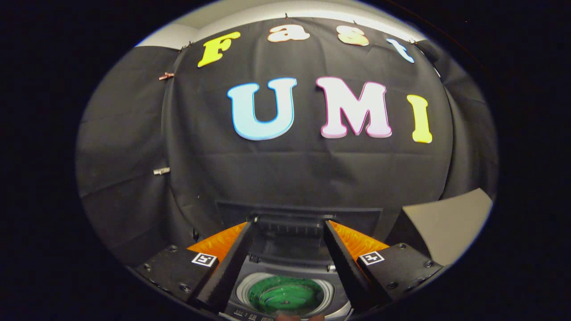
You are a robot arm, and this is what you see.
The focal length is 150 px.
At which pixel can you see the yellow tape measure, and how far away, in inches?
No yellow tape measure in view, so I can't say.
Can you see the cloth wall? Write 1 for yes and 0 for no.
1
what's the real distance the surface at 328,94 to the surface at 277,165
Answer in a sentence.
The distance of the surface at 328,94 from the surface at 277,165 is about 16.9 inches.
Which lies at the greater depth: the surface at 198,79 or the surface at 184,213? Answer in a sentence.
From the camera's viewpoint, the farther of the surface at 198,79 and the surface at 184,213 is the surface at 184,213.
